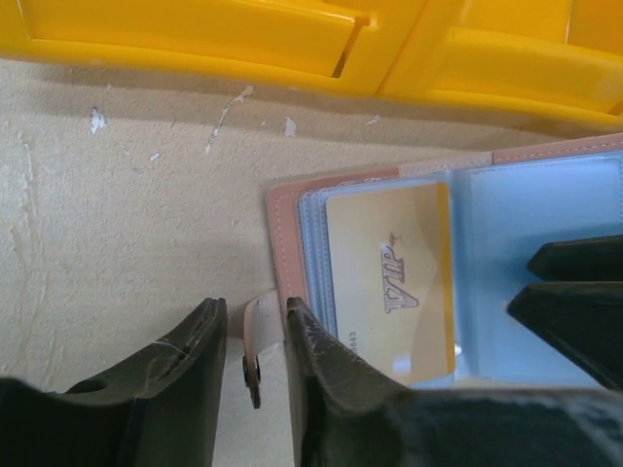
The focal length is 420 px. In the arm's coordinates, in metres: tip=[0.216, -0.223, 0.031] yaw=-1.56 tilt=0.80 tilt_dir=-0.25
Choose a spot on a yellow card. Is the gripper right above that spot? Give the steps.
Yellow card: at (389, 224)
Going straight down, the gripper lands at: (243, 296)
Error right in the image ≈ 0.059 m
Error up in the image ≈ 0.029 m
Image right, in the arm's axes = (cos(yaw), sin(yaw)) = (cos(-1.56), sin(-1.56)) = (0.011, -1.000)
Image up, in the arm's axes = (-sin(yaw), cos(yaw)) = (1.000, 0.011)
Move = error right × image right + error up × image up = 0.059 × (0.011, -1.000) + 0.029 × (1.000, 0.011) = (0.030, -0.059) m
New position = tip + move = (0.216, -0.223) + (0.030, -0.059) = (0.246, -0.282) m
Length of the move = √(0.030² + (-0.059)²) = 0.066 m
Lined up (within 0.02 m)? 0.066 ≥ 0.02, so no
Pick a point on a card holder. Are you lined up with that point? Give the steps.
Card holder: at (524, 204)
Going straight down, the gripper lands at: (243, 296)
Error right in the image ≈ 0.107 m
Error up in the image ≈ 0.039 m
Image right, in the arm's axes = (cos(yaw), sin(yaw)) = (cos(-1.56), sin(-1.56)) = (0.011, -1.000)
Image up, in the arm's axes = (-sin(yaw), cos(yaw)) = (1.000, 0.011)
Move = error right × image right + error up × image up = 0.107 × (0.011, -1.000) + 0.039 × (1.000, 0.011) = (0.040, -0.107) m
New position = tip + move = (0.216, -0.223) + (0.040, -0.107) = (0.256, -0.330) m
Length of the move = √(0.040² + (-0.107)²) = 0.114 m
Lined up (within 0.02 m)? 0.114 ≥ 0.02, so no
